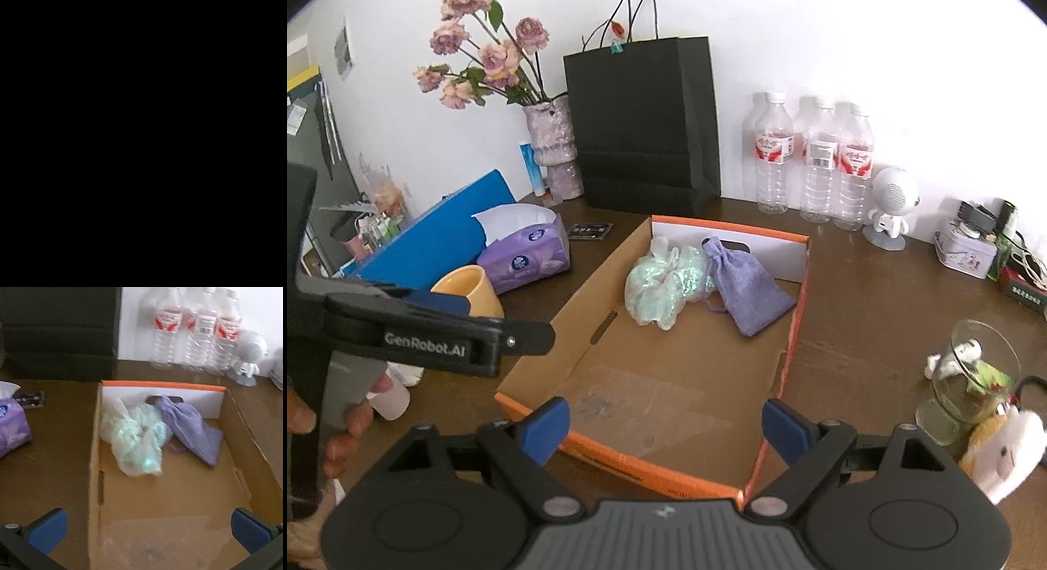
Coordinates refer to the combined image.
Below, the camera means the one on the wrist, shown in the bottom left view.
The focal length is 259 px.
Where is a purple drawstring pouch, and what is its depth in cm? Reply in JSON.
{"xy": [190, 425], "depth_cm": 39.3}
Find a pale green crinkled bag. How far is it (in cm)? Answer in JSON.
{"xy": [135, 439], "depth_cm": 34.9}
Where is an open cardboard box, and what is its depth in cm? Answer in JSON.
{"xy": [256, 450], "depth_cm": 34.3}
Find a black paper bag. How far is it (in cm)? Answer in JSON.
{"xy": [62, 305], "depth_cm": 41.7}
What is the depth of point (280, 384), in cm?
62.4
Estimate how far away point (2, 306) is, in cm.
40.8
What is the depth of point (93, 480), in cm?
27.8
